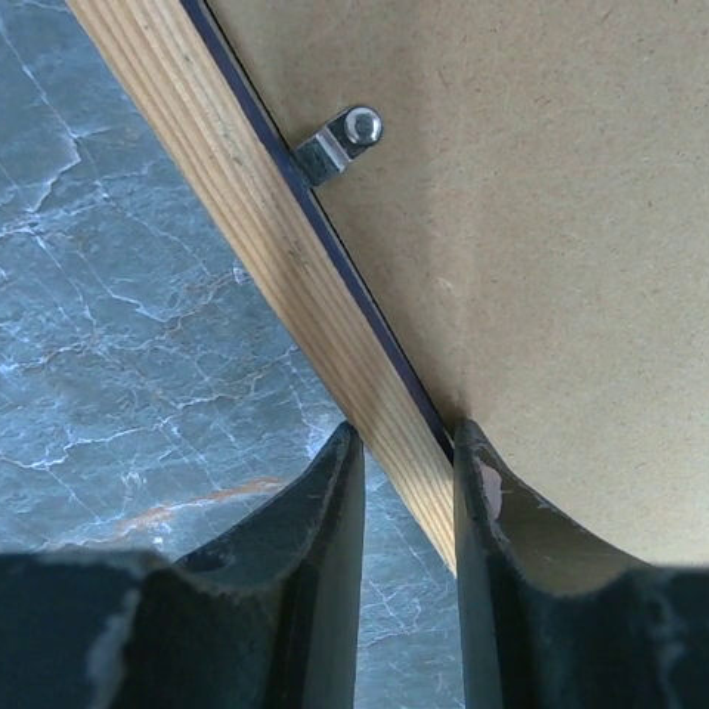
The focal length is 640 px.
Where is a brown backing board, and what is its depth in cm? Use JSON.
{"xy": [683, 207], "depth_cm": 13.1}
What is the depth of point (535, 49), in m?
0.112
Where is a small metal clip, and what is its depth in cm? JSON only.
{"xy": [349, 133], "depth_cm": 12.0}
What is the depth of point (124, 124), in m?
0.117
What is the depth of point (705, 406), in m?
0.165
